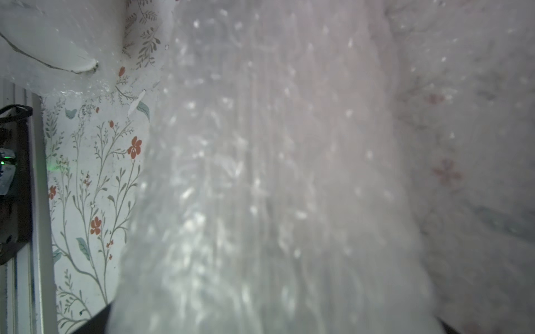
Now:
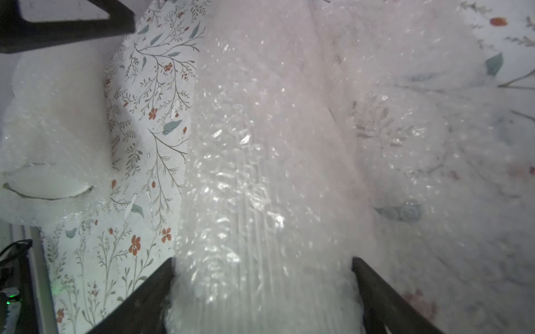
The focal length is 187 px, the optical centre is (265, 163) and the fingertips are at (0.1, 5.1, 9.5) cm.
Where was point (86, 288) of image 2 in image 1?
[79, 175]
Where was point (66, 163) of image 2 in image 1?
[61, 14]
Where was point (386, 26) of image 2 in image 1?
out of view
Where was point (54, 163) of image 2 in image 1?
[47, 10]
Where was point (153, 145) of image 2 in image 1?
[173, 36]
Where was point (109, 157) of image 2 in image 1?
[120, 35]
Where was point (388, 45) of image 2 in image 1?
out of view
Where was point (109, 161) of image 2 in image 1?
[119, 40]
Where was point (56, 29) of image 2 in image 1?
out of view
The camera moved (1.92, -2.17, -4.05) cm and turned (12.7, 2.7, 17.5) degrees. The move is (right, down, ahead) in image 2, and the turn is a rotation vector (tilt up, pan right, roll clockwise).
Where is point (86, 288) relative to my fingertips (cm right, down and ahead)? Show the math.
In image 1: (79, 175)
Lens distortion: small
Corrected for the turn = (79, 175) rotated by (-12.7, -2.7, -17.5) degrees = (66, 285)
Parallax in x = 66 − 86 = -20 px
Pixels from centre = 66 − 265 = -199 px
Depth = (focal length × move right − pixels from centre × move ahead) ÷ parallax = (187 × 1.92 − (-199) × (-4.05)) ÷ (-20) = (359.04 − 805.95) ÷ (-20) = -446.91 ÷ (-20) = 22.3 cm
Right of the camera ≈ -21.4 cm
Down from the camera ≈ 13.9 cm
Offset = (right, down, depth) − fingertips = (-21.4, 13.9, 22.3) − (0.1, 5.1, 9.5) = (-21.5, 8.8, 12.8) cm
Between the fingers? no
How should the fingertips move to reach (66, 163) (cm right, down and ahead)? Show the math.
In image 1: (61, 14)
Lens distortion: small, but non-square pixels can throw off triangulation
Depth ≈ 20.2 cm
Right of the camera = (x − centre x) × depth ÷ focal length = (66 − 265) × 20.2 ÷ 187 = -21.5 cm
Down from the camera = (y − centre y) × depth ÷ focal length = (163 − 163) × 20.2 ÷ 187 = 0.0 cm
Offset = (right, down, depth) − fingertips = (-21.5, 0.0, 20.2) − (0.1, 5.1, 9.5) = (-21.6, -5.1, 10.7) cm
Between the fingers? no
